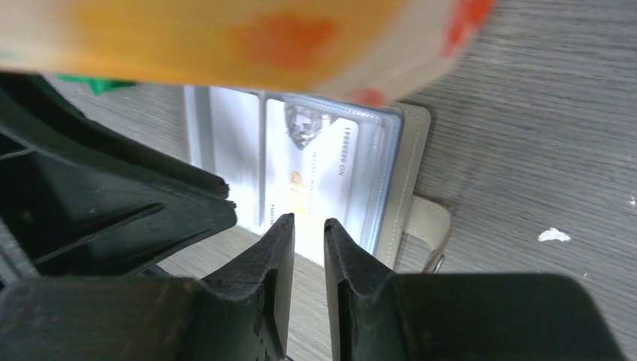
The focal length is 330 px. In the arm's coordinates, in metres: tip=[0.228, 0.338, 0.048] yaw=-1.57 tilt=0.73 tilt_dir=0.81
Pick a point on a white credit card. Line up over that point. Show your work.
White credit card: pixel (310, 137)
Where the gripper would land: (336, 202)
Gap right in the image ~ -0.015 m
Gap up in the image ~ 0.033 m
Image right, in the arm's axes = (cos(yaw), sin(yaw)) = (cos(-1.57), sin(-1.57)) = (0.001, -1.000)
Image up, in the arm's axes = (-sin(yaw), cos(yaw)) = (1.000, 0.001)
Move = gap right * image right + gap up * image up = -0.015 * (0.001, -1.000) + 0.033 * (1.000, 0.001) = (0.033, 0.015) m
Target = tip + move = (0.228, 0.338) + (0.033, 0.015) = (0.261, 0.353) m
Distance to move = sqrt(0.033**2 + 0.015**2) = 0.036 m
Already lined up (within 0.02 m)? 0.036 >= 0.02, so no
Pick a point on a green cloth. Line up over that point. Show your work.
Green cloth: pixel (100, 84)
Where the gripper would land: (336, 202)
Gap right in the image ~ -0.198 m
Gap up in the image ~ 0.051 m
Image right, in the arm's axes = (cos(yaw), sin(yaw)) = (cos(-1.57), sin(-1.57)) = (0.001, -1.000)
Image up, in the arm's axes = (-sin(yaw), cos(yaw)) = (1.000, 0.001)
Move = gap right * image right + gap up * image up = -0.198 * (0.001, -1.000) + 0.051 * (1.000, 0.001) = (0.051, 0.198) m
Target = tip + move = (0.228, 0.338) + (0.051, 0.198) = (0.279, 0.536) m
Distance to move = sqrt(0.051**2 + 0.198**2) = 0.204 m
Already lined up (within 0.02 m)? 0.204 >= 0.02, so no
